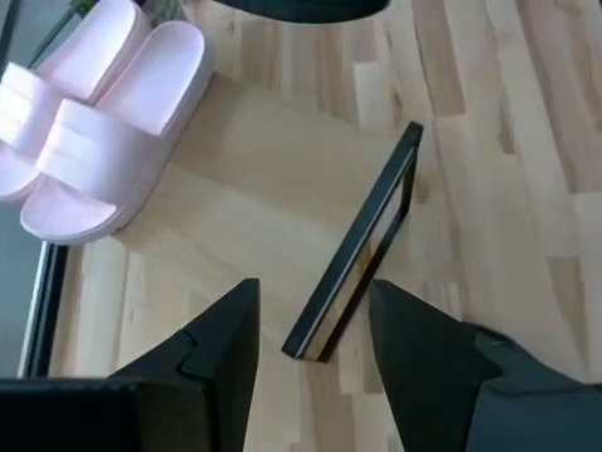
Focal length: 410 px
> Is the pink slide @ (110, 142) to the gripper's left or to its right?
left
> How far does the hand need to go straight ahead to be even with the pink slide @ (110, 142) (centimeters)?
About 25.0 centimeters along the axis.
